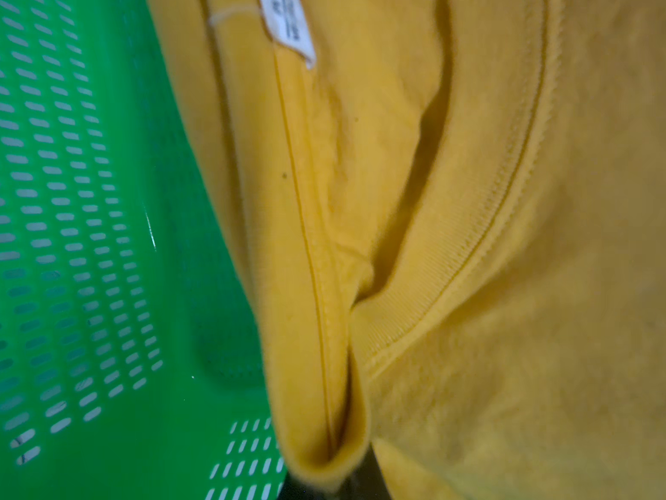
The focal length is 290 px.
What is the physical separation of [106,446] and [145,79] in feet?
0.652

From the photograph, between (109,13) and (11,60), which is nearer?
(11,60)

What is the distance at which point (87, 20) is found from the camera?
0.571ft

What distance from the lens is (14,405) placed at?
0.447 ft

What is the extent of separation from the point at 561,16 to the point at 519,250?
0.191ft

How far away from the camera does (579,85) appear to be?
0.075 meters

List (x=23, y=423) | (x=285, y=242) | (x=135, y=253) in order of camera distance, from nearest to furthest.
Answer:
(x=285, y=242) → (x=23, y=423) → (x=135, y=253)

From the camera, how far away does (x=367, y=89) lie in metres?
0.080

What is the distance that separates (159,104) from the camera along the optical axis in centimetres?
17.8

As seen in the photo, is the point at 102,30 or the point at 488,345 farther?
the point at 102,30

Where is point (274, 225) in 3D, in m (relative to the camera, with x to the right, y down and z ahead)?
(-0.015, -0.006, 0.075)

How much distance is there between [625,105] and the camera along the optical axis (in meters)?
0.074

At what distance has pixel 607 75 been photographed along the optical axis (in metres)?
0.073

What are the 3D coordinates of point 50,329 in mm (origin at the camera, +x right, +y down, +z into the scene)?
(-149, 39, 153)

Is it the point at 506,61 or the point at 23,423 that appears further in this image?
the point at 23,423

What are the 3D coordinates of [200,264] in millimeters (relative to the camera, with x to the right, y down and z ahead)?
(-86, 9, 188)

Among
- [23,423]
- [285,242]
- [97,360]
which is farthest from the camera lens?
[97,360]

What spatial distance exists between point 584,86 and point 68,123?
9.60 inches

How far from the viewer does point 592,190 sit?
0.079 meters

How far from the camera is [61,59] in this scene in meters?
0.168

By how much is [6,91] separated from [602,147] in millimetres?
256

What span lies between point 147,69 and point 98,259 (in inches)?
4.44

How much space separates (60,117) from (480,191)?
8.87 inches
